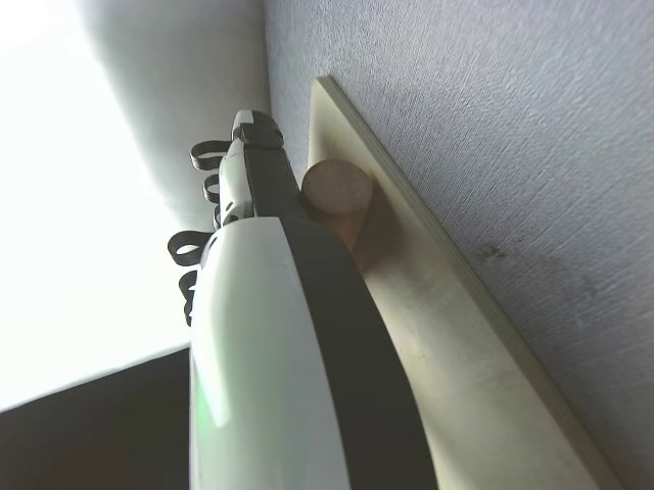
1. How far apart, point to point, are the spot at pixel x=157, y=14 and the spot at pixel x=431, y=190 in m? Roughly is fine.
0.20
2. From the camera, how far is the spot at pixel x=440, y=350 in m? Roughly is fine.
0.13
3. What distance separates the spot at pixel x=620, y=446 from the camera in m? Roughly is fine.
0.08
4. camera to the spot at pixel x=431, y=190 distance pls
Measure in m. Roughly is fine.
0.11
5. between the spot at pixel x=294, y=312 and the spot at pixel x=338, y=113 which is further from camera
spot at pixel x=338, y=113
